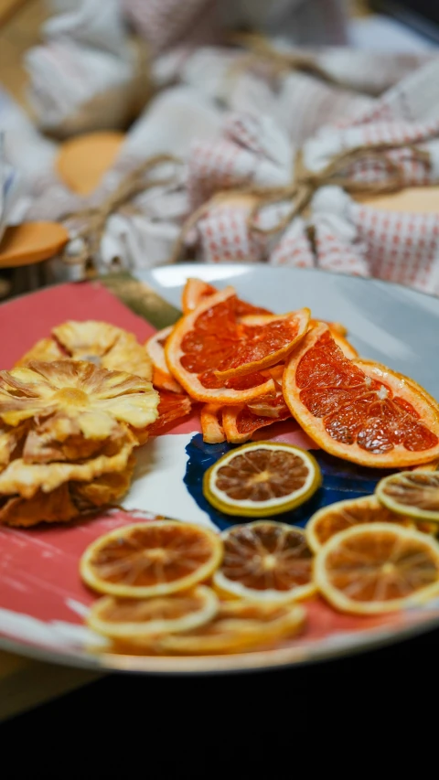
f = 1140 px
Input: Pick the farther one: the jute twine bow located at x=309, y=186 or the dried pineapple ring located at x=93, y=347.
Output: jute twine bow
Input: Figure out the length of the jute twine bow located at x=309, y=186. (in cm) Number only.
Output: 15.1
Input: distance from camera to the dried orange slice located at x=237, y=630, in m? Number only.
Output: 0.426
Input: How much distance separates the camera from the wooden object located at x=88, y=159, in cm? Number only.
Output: 84.8
